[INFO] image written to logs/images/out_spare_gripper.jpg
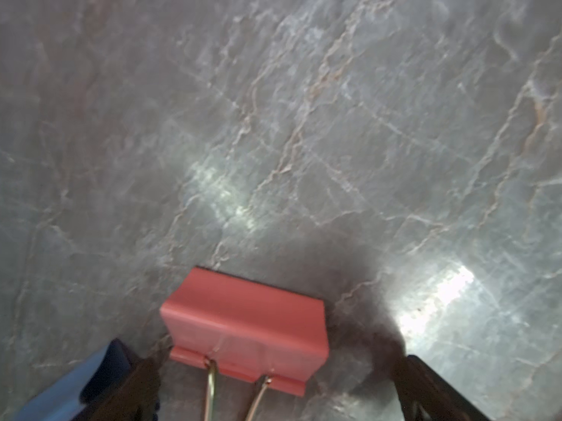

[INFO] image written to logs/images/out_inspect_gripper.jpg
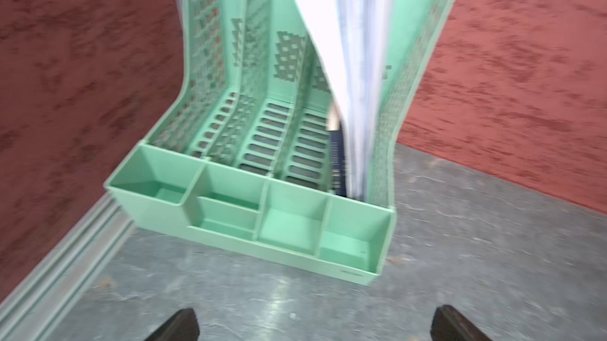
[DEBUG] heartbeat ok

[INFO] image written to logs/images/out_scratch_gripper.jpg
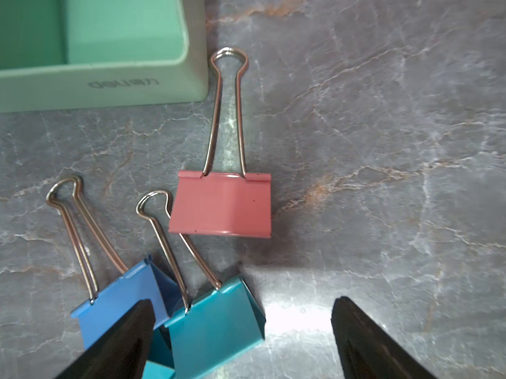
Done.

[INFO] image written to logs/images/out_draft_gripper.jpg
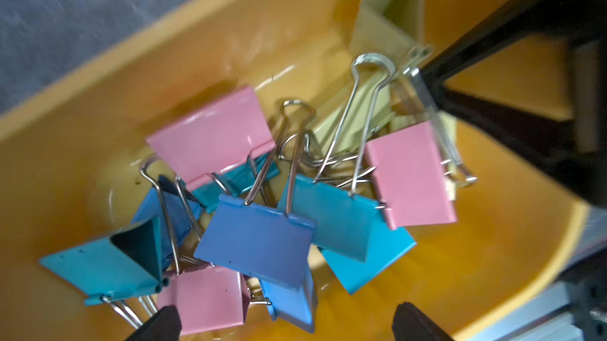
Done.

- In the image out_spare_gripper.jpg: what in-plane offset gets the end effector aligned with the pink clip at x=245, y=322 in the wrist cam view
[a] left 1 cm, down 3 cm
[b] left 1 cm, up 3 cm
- b
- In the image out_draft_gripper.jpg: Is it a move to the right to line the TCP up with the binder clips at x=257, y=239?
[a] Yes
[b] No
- b
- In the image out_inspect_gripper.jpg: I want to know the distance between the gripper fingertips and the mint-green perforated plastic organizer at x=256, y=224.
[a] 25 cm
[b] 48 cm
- a
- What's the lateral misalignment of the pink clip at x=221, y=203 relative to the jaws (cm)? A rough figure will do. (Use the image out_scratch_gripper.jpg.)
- left 1 cm
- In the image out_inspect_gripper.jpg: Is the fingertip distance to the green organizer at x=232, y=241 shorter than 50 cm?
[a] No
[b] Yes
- b
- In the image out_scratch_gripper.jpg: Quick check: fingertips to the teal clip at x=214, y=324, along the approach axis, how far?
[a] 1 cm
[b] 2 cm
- a
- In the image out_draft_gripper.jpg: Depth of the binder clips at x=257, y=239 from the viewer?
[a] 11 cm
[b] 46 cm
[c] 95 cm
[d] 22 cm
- a
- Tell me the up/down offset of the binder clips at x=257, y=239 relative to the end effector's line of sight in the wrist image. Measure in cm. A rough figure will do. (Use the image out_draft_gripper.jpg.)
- up 2 cm
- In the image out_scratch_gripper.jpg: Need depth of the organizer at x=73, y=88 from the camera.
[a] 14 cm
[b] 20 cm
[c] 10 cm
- c
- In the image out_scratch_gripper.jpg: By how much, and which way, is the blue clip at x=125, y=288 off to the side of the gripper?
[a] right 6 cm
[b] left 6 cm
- b
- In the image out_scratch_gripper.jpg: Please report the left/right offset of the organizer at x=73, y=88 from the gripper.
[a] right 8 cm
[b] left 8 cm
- b
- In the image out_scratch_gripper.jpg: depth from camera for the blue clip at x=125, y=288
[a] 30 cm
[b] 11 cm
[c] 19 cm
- b
